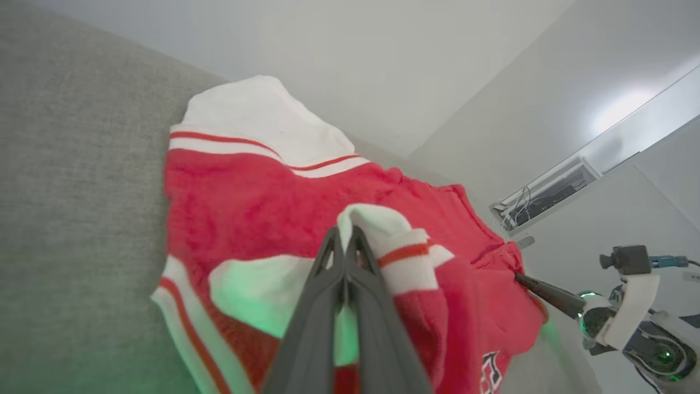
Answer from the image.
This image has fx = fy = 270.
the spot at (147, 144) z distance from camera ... 15.4 centimetres.
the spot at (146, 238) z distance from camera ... 12.2 centimetres.
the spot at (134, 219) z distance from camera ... 12.4 centimetres.
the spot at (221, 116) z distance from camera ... 20.2 centimetres.
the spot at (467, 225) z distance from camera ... 39.0 centimetres.
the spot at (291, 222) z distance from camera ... 17.6 centimetres.
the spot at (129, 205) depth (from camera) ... 12.6 centimetres.
